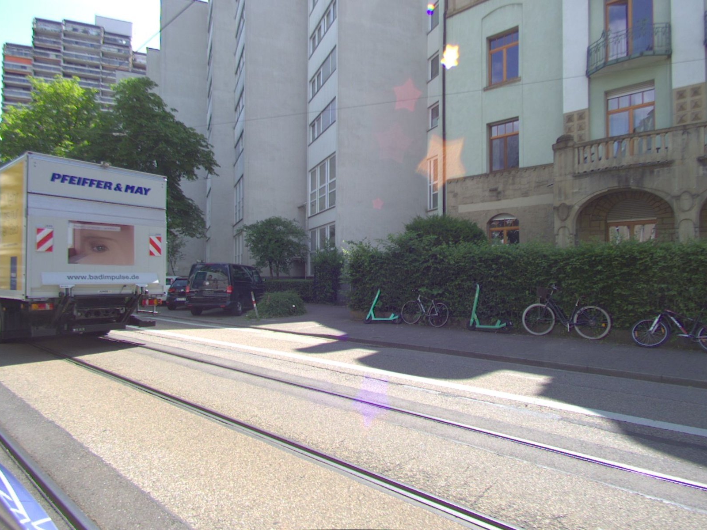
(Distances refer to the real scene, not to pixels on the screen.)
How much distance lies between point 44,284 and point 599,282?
414 inches

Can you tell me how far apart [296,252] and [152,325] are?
16.6 m

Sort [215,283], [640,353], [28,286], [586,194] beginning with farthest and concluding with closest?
[215,283] > [586,194] > [640,353] > [28,286]

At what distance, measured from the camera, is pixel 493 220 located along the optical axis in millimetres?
17580

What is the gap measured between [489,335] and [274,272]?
16431mm

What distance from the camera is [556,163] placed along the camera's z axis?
15.8 meters

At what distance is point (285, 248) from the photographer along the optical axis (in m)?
25.1

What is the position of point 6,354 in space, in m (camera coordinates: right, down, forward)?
(-6.32, 1.59, 8.07)

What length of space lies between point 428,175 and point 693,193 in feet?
48.8

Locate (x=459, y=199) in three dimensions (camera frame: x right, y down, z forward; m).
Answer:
(4.41, -2.63, 18.28)

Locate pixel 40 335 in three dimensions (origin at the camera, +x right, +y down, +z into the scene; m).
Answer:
(-6.14, 1.35, 8.69)

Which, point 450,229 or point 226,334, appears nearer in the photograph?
point 226,334

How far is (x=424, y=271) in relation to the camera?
486 inches

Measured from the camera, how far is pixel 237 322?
1453cm

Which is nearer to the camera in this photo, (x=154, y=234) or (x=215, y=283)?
(x=154, y=234)

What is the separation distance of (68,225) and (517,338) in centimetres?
893

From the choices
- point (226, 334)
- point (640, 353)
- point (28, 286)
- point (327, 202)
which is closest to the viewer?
point (28, 286)

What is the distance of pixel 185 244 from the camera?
887 cm

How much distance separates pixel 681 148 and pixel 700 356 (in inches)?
263

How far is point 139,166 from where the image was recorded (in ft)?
26.8

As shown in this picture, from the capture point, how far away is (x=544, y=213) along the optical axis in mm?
16029

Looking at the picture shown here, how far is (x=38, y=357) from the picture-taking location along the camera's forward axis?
7.78 metres
